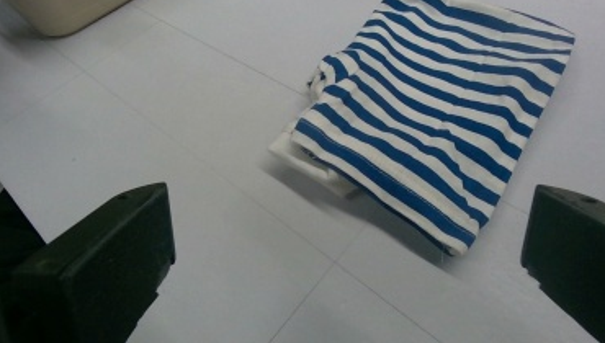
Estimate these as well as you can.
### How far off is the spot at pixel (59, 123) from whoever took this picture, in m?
0.304 metres

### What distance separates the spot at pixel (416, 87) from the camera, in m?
0.253 metres

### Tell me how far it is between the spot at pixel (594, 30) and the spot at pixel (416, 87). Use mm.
168 millimetres

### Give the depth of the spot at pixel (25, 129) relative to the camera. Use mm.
306 millimetres

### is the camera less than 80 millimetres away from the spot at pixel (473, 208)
no

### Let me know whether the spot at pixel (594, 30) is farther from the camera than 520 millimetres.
no

